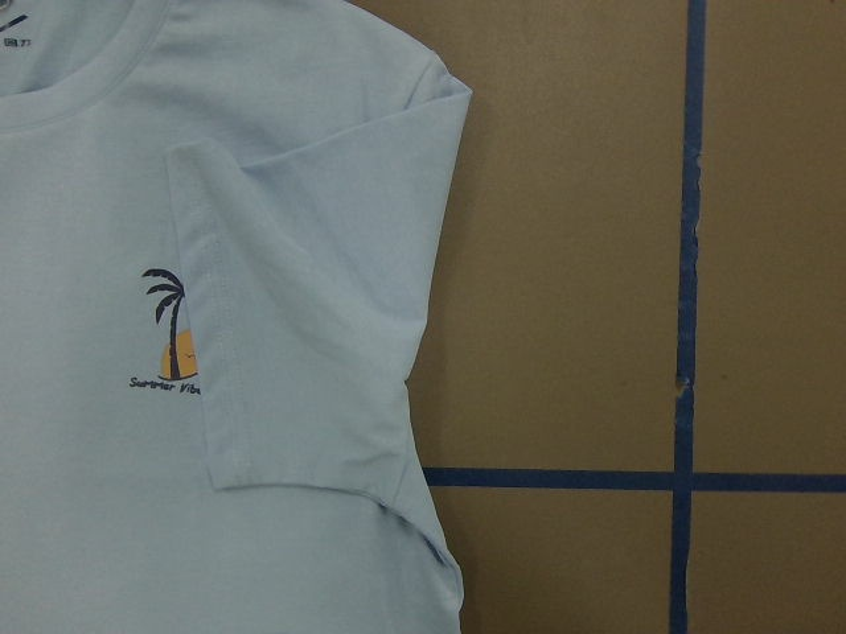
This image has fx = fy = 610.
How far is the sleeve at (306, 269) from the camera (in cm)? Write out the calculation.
True size ~ 13.3 cm
Edges: (180, 256), (430, 282)
Size in pixels = sqrt((430 - 180)**2 + (282 - 256)**2) = 251 px
Depth = focal length * true size / size in pixels = 610 * 13.3 / 251 = 32.3 cm
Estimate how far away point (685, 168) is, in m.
0.331
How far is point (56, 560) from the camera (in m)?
0.316
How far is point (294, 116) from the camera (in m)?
0.327
